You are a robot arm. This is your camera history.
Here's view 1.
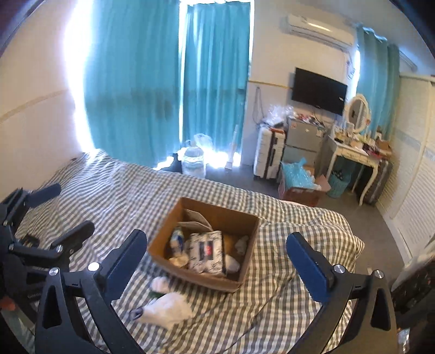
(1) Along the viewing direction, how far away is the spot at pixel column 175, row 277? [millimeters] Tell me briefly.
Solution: 379 millimeters.
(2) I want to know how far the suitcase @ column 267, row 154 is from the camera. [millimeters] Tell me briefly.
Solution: It's about 1794 millimeters away.
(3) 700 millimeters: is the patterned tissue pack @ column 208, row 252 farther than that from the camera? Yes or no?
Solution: No
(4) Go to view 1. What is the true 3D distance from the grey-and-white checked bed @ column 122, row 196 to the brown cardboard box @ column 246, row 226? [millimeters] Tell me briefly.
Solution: About 477 millimeters.
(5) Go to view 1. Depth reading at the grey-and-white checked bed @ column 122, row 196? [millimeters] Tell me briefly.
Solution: I'd say 585 millimeters.
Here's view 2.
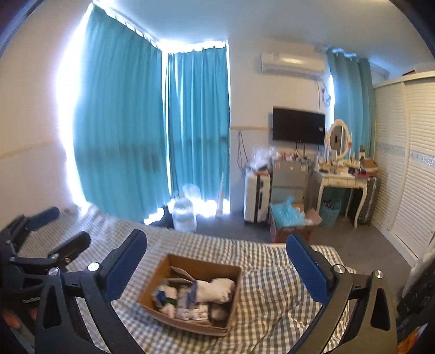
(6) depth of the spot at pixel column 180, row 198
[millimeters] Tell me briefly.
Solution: 1850 millimeters.
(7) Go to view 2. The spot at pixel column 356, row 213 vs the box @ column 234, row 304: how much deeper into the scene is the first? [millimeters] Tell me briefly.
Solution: Around 1360 millimeters, I think.
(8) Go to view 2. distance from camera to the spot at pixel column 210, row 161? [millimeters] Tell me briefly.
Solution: About 2364 millimeters.
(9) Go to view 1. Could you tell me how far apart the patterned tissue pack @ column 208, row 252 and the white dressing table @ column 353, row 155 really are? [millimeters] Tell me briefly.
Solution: I'd say 1967 millimeters.
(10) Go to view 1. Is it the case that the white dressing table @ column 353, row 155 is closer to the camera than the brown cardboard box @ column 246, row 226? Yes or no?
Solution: No
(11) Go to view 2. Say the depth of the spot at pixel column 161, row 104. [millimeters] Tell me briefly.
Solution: Depth: 2089 millimeters.
